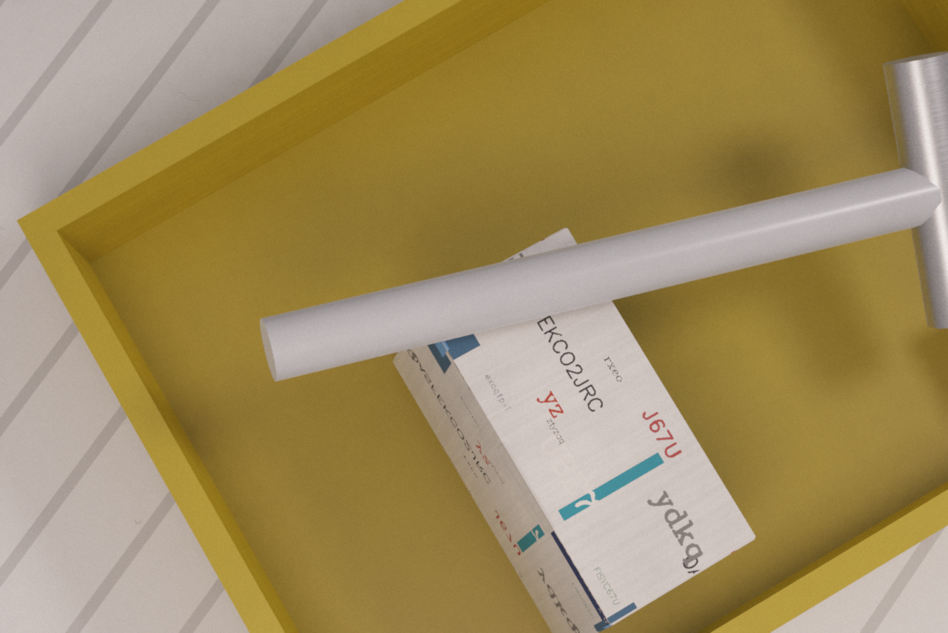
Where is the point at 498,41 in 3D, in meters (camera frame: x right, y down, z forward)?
(0.011, -0.124, 0.939)

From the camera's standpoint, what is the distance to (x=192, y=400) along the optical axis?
913 millimetres

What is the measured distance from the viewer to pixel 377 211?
3.040 ft

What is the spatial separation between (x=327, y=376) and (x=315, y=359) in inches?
5.16

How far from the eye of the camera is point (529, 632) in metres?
0.90

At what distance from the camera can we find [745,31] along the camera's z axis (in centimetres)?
93.9

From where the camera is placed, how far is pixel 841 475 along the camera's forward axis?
906mm

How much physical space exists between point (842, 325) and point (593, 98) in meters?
0.15

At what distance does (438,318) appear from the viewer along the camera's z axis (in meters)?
0.79

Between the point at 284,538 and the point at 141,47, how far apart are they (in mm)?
233

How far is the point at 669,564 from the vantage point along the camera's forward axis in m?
0.81

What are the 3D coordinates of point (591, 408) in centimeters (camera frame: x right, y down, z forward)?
(4.6, 3.6, 81.6)

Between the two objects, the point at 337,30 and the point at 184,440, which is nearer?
the point at 184,440

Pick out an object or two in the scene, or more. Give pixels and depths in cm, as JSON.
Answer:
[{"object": "hammer", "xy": [658, 251], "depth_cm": 81.2}]

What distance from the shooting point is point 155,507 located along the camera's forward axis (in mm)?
909

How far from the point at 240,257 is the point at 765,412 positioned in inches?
9.54
